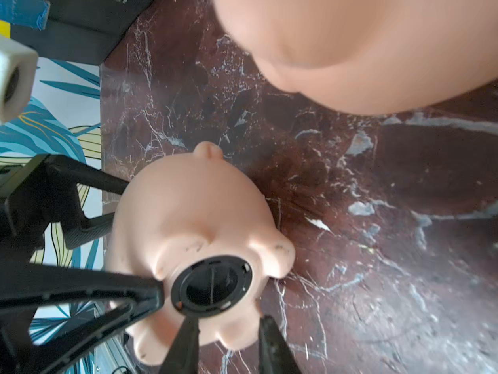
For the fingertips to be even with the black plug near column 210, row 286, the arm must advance 3.7cm.
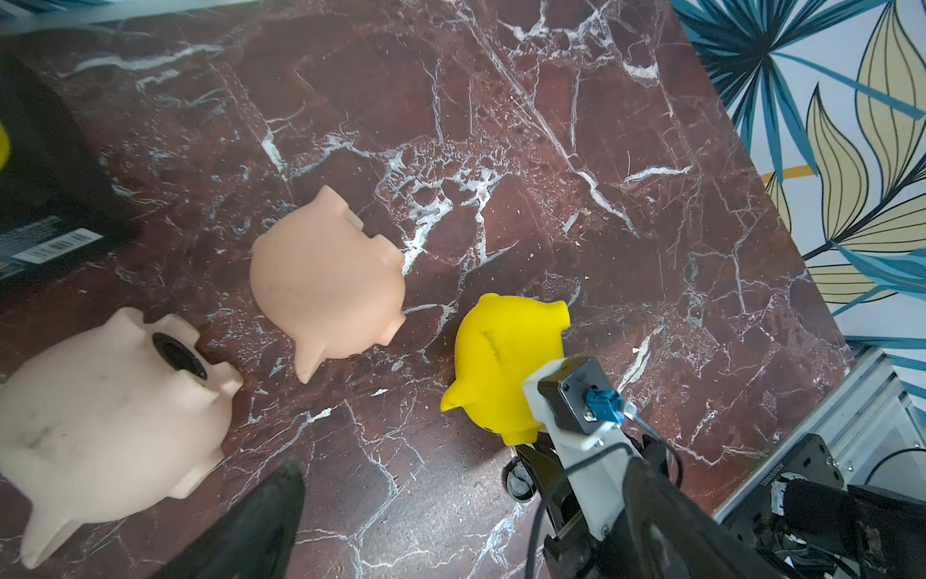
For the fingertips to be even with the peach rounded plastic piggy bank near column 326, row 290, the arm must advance 13.3cm.
